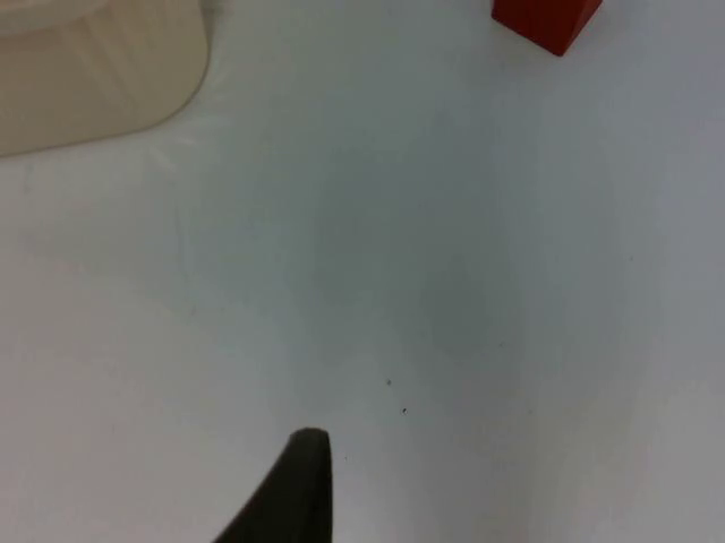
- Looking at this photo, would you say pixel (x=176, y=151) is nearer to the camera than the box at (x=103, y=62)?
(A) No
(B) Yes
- A
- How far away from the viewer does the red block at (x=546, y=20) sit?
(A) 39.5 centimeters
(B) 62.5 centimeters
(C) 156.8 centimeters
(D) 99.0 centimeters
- A
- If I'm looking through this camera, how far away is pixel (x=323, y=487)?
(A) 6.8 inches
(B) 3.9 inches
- B
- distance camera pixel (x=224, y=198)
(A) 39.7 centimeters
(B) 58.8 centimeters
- A
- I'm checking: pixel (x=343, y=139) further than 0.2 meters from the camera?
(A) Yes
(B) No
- A
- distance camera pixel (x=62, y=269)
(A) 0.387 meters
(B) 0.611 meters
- A
